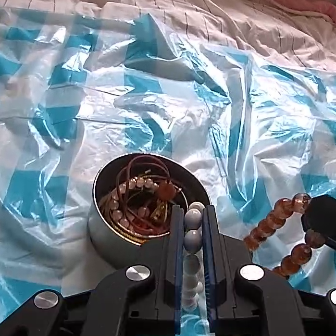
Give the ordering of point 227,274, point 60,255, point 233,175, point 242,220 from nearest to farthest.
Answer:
point 227,274, point 60,255, point 242,220, point 233,175

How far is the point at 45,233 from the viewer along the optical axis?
0.725 feet

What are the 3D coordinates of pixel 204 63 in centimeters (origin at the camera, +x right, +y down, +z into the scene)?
(6.6, -18.9, 51.4)

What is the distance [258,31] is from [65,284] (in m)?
0.747

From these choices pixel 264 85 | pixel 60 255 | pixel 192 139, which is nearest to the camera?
pixel 60 255

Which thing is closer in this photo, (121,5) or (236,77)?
(236,77)

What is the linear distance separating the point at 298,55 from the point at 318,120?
413 millimetres

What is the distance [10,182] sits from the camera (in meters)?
0.242

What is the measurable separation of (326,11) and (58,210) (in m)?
1.272

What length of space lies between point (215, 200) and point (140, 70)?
0.269 m

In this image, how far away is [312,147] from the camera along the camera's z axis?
379 mm

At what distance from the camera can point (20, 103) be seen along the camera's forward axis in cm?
32.1

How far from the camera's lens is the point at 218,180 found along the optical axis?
332 millimetres

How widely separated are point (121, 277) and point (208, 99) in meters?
0.387

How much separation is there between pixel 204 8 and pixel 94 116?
21.50 inches

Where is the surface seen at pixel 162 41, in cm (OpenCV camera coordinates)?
(-1.1, -22.4, 49.1)

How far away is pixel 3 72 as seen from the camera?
358mm

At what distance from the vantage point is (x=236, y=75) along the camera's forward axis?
0.484m

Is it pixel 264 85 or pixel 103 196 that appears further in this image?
pixel 264 85

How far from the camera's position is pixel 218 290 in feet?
0.260

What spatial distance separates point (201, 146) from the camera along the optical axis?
0.361 m

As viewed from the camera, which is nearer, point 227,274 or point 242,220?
point 227,274

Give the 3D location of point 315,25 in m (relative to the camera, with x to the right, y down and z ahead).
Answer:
(0.567, -0.543, 0.945)
